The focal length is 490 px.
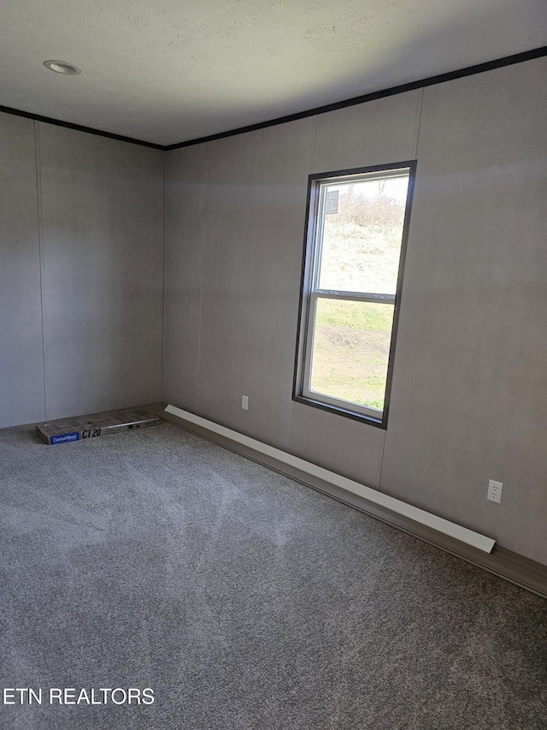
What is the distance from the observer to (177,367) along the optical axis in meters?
4.93

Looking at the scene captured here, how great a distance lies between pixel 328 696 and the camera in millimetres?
1760

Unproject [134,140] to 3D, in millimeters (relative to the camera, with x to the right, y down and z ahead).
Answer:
(-1287, -2076, 4559)

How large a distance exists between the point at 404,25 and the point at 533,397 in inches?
73.9

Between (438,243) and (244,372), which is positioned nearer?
(438,243)

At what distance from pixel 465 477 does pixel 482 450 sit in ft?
0.66

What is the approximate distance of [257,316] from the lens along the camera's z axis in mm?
4023

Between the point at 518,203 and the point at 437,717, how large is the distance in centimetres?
231

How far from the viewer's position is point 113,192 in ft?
14.8

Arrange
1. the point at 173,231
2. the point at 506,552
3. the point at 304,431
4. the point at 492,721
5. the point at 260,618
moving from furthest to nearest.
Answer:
the point at 173,231 > the point at 304,431 > the point at 506,552 > the point at 260,618 > the point at 492,721

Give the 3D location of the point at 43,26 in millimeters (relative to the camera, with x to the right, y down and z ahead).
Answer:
(-1118, -1643, 2387)

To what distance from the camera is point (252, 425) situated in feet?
13.6

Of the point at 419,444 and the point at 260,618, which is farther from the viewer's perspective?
the point at 419,444

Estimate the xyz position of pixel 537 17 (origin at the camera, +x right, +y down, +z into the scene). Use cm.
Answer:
(112, -147, 209)

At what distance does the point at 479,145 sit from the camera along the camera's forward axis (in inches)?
104

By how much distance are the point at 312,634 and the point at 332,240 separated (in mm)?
2505

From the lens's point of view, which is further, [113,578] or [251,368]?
[251,368]

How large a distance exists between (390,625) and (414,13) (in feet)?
8.60

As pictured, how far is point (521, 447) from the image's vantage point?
102 inches

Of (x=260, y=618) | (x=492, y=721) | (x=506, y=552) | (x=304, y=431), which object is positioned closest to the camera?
(x=492, y=721)

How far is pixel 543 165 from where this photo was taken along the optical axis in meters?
2.43

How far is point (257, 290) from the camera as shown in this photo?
4.00 metres

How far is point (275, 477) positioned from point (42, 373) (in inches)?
90.7
